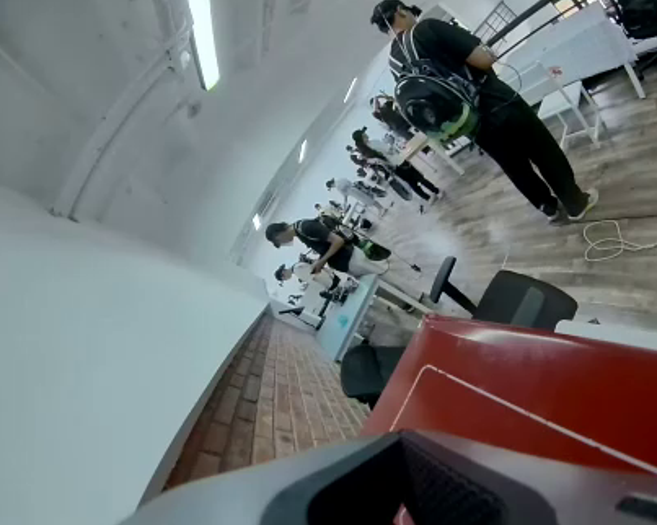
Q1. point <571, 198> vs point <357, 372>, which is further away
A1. point <571, 198>

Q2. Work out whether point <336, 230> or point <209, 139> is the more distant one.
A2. point <209, 139>

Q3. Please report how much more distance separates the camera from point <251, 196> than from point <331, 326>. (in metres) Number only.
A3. 0.98

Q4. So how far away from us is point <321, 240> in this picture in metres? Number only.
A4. 2.36

